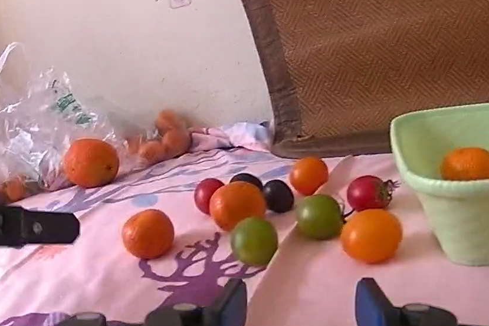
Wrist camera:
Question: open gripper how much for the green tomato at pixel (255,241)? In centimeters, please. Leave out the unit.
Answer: 2.8

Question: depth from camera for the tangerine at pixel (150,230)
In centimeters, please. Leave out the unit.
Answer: 28.7

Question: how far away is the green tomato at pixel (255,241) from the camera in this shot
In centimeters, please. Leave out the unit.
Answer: 25.5

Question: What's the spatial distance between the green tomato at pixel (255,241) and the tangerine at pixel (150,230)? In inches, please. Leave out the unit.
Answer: 3.2

